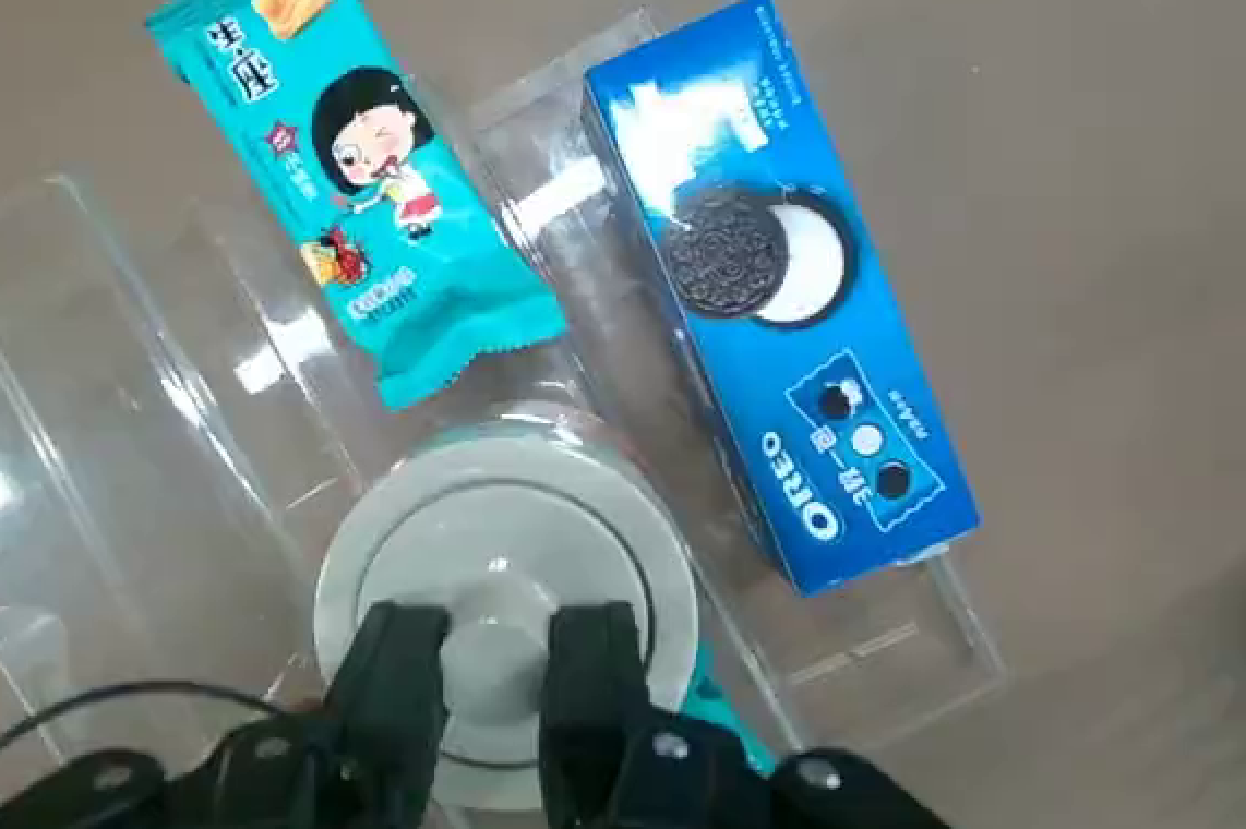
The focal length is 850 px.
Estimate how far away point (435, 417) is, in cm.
33.9
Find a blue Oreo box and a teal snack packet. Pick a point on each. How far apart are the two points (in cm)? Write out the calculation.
Blue Oreo box: at (836, 448), depth ≈ 25.6 cm
Teal snack packet: at (273, 42), depth ≈ 21.1 cm
Offset across the image ≈ 18.9 cm
Depth offset = 25.6 - 21.1 = 4.5 cm
Straight-line distance = √(offset across the image² + depth offset²) = √(18.9² + 4.5²) = 19.4 cm
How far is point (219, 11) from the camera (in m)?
0.21
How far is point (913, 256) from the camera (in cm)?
33.6
